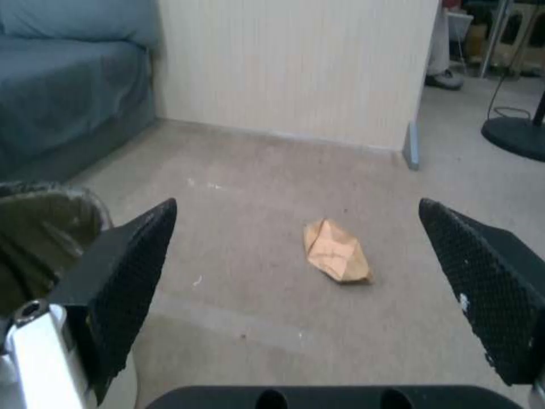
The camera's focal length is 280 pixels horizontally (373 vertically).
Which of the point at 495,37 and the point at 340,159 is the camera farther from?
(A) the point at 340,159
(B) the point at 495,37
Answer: (B)
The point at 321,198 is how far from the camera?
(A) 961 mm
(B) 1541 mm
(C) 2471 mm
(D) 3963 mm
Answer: (A)
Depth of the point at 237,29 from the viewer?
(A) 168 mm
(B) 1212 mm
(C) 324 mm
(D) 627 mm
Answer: (B)
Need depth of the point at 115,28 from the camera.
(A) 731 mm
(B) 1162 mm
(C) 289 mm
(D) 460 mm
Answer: (B)
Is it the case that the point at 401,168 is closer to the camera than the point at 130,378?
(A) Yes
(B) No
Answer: (B)
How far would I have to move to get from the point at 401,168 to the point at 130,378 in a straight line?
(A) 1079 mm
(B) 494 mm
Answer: (A)
